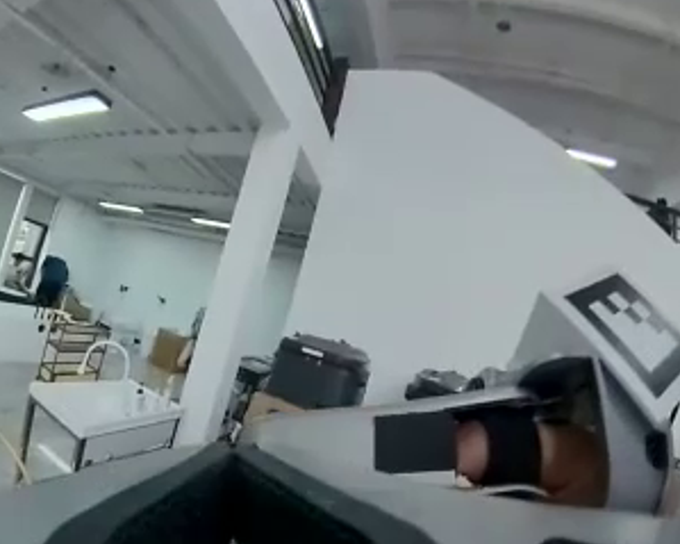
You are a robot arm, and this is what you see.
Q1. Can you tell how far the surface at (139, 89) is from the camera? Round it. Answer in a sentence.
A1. It's roughly 2.2 metres from the lens.

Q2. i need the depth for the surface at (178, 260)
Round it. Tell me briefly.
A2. Approximately 4.9 metres.

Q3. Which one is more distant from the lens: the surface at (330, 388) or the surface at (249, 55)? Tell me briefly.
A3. the surface at (330, 388)

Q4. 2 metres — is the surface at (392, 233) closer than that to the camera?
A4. Nope.

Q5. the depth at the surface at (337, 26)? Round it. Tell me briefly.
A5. About 4.3 metres from the camera.

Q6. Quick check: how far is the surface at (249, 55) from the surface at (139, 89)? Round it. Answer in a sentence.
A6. They're about 1.3 metres apart.

